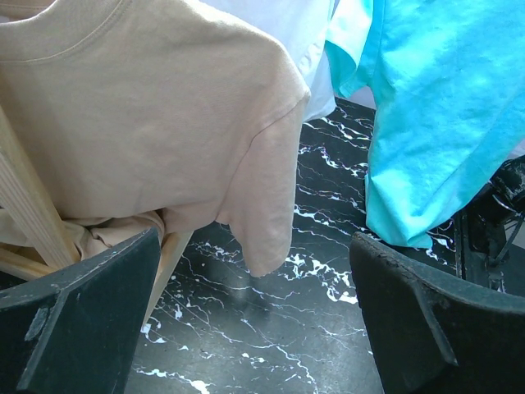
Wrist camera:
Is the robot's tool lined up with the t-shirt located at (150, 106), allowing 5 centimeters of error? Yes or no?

No.

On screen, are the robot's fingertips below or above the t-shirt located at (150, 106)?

Below.

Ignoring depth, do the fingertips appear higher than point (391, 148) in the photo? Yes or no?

No.

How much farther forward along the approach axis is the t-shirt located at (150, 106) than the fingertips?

Approx. 129 millimeters.

